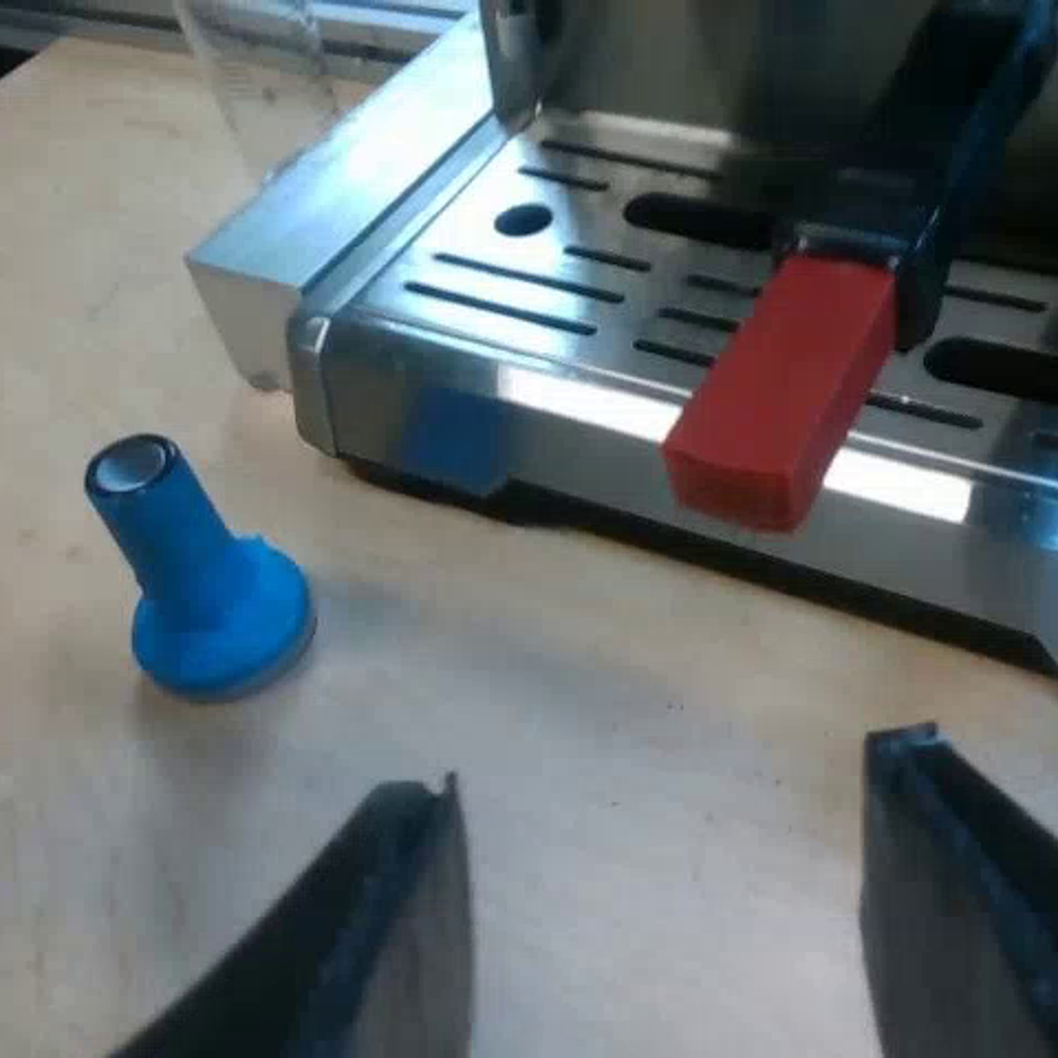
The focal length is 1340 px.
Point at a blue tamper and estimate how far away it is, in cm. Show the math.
Pixel: (195, 585)
Opposite edges: (84, 481), (279, 676)
Apparent span = √((279 - 84)² + (676 - 481)²) = 276 px
Real span ≈ 7.4 cm
Depth = focal length · real span / apparent span = 1340 · 7.4 / 276 = 35.9 cm
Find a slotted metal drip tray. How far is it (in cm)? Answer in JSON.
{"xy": [569, 287], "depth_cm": 39.0}
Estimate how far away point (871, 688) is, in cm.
34.6
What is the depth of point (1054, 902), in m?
0.09
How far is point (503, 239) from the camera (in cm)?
40.7
